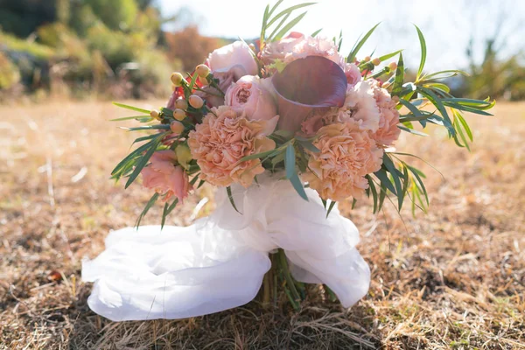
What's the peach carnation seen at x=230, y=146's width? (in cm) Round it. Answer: I'd put it at 8 centimeters.
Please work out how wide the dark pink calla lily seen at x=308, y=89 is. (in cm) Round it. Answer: The dark pink calla lily seen at x=308, y=89: about 6 centimeters.
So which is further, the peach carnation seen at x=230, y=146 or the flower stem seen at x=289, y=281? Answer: That's the flower stem.
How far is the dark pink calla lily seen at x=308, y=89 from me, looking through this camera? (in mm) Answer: Its depth is about 452 millimeters.
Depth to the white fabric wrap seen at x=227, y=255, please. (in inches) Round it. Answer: About 22 inches.
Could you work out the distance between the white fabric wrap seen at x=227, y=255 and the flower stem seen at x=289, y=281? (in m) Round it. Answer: That's roughly 0.07 meters.
